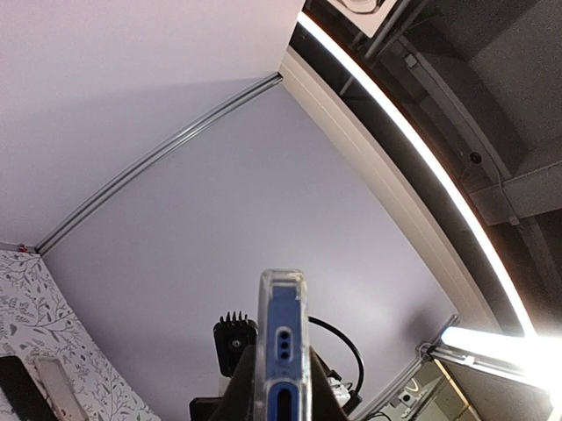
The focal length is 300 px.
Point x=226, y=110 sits 88.1 centimeters from the camera.
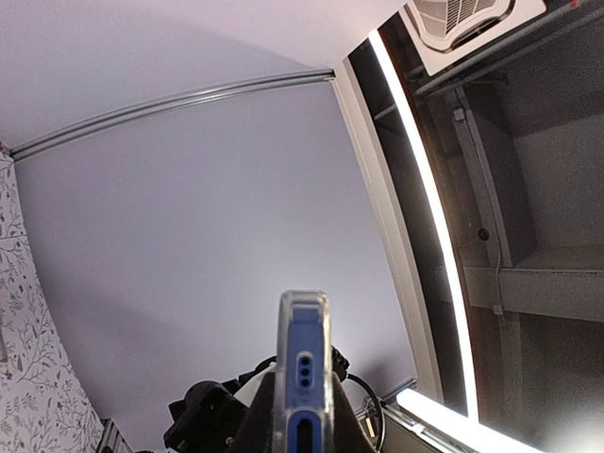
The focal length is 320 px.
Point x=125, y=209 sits 71.5 centimeters from the camera.
